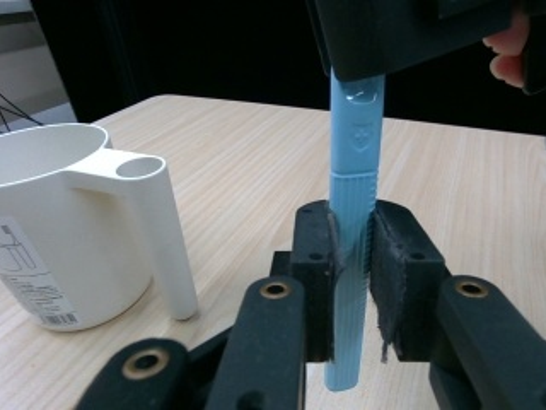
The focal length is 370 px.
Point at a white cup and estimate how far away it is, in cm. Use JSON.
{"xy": [70, 222], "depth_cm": 17.6}
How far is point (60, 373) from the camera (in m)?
0.190
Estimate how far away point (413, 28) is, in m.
0.077
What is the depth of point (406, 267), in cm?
7.2
